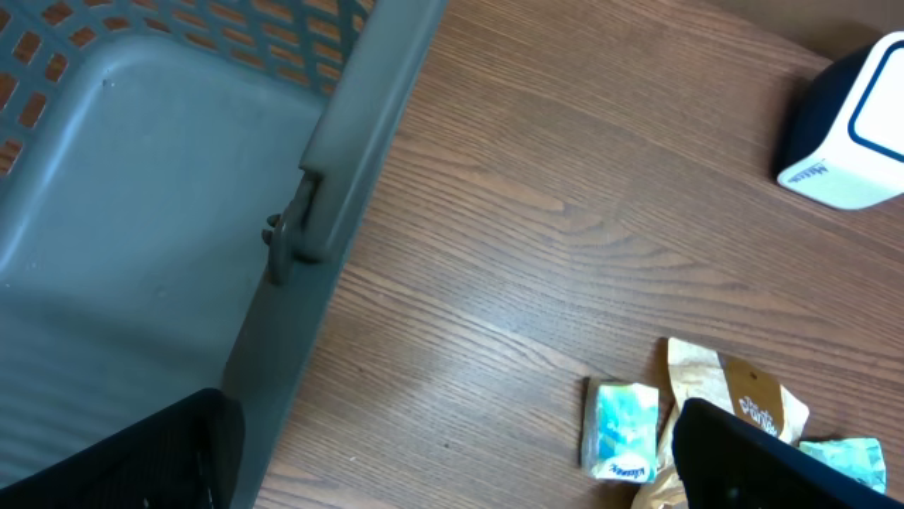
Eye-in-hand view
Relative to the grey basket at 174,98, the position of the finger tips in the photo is lower.
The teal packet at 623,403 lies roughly 30 cm from the fingertips.
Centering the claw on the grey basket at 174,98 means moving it 21 cm left and 3 cm up.
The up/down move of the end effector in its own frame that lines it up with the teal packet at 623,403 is 19 cm down.
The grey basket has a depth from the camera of 35 cm.
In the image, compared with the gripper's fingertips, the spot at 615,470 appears lower.
